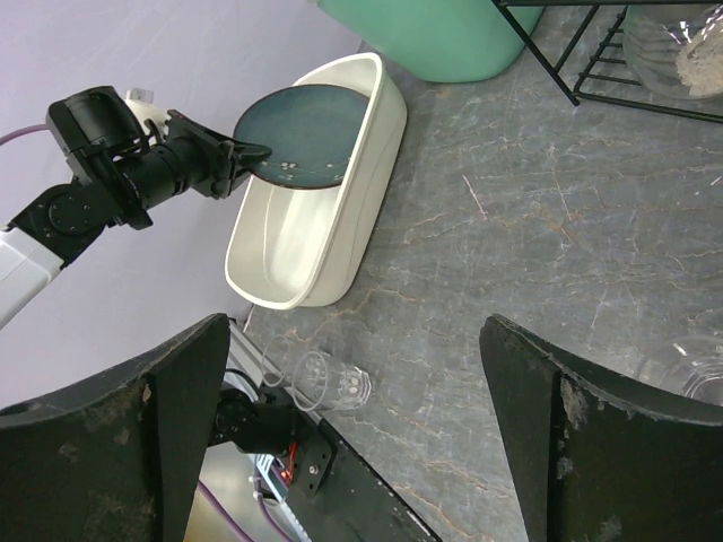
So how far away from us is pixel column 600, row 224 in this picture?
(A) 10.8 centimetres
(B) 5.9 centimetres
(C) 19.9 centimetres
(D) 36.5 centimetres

(D)

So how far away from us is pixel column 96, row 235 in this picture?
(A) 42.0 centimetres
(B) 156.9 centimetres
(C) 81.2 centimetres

(A)

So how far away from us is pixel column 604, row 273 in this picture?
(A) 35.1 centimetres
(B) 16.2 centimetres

(A)

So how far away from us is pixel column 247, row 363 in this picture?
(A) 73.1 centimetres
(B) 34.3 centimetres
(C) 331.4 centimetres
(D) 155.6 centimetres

(A)

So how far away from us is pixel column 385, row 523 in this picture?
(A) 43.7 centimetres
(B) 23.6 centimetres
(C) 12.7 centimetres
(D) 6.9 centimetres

(A)

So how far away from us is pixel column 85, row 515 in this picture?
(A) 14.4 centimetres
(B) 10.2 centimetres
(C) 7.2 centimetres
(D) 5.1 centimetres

(C)

